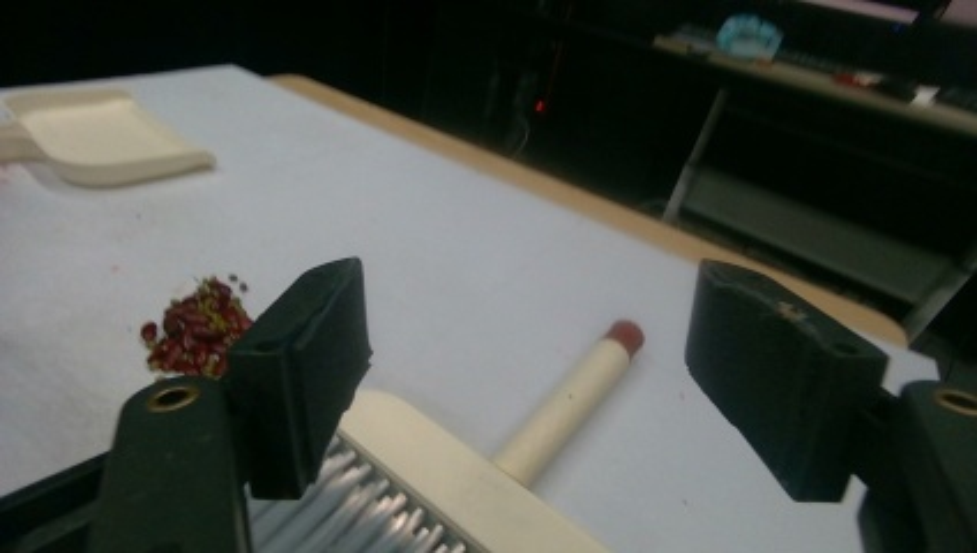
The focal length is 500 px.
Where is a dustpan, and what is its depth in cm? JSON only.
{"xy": [84, 132], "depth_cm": 42.8}
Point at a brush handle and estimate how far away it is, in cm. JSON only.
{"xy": [544, 434], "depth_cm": 24.9}
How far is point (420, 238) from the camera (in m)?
0.39
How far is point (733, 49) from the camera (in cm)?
117.4
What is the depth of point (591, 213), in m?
0.51
